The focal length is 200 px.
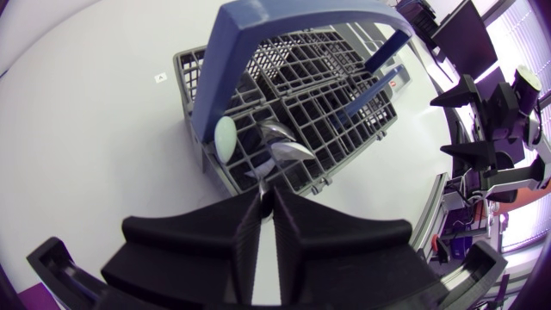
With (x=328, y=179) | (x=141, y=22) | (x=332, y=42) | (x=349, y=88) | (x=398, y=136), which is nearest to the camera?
(x=328, y=179)

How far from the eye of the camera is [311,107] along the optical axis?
6.71 inches

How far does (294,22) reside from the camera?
0.06 m

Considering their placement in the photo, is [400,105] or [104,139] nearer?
[104,139]

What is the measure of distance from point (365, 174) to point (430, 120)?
45.2 cm

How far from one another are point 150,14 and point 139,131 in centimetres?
27.2

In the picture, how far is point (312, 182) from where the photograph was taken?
5.47 inches

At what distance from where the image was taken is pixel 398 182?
0.34 metres

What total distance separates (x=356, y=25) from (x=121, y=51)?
2.000ft

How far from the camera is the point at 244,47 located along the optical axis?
2.45 inches

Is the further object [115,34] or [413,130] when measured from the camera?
[413,130]

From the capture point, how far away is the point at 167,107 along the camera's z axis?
9.62 inches

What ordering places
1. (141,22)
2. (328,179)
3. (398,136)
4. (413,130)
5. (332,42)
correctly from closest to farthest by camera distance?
(328,179)
(332,42)
(141,22)
(398,136)
(413,130)

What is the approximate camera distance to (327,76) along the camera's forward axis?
0.19 m

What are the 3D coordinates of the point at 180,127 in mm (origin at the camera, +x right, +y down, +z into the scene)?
(-116, -17, 241)

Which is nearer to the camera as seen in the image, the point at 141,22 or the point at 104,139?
the point at 104,139

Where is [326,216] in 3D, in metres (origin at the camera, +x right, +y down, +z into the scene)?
(0.020, 0.026, 0.061)

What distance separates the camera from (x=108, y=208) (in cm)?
17.3

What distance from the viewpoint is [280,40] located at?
18.3 centimetres

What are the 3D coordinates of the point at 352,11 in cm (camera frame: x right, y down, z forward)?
(4.0, -6.0, 7.0)

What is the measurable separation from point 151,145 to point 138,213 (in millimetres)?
89

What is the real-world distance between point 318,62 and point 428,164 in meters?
0.48

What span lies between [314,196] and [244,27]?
25.5 cm
